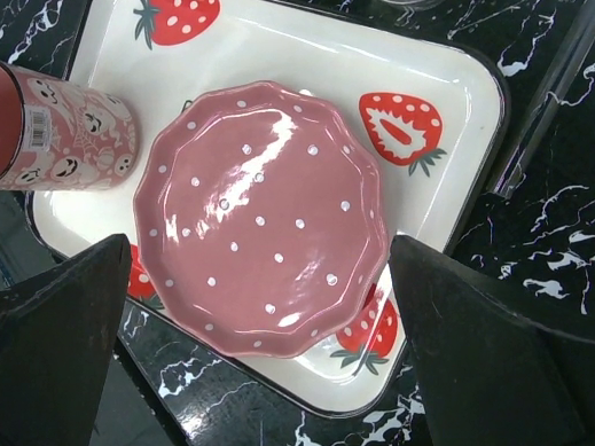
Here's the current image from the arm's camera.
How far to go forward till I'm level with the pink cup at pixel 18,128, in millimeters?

Still 124 millimeters.

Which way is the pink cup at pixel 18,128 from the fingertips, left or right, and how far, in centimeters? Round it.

15 centimeters left, roughly.

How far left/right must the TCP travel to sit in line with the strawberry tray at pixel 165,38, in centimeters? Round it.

I'd say 8 centimeters left.

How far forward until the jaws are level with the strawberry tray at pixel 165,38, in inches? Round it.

About 10 inches, forward only.

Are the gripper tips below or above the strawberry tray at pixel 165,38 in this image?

The gripper tips appear below the strawberry tray at pixel 165,38 in the image.

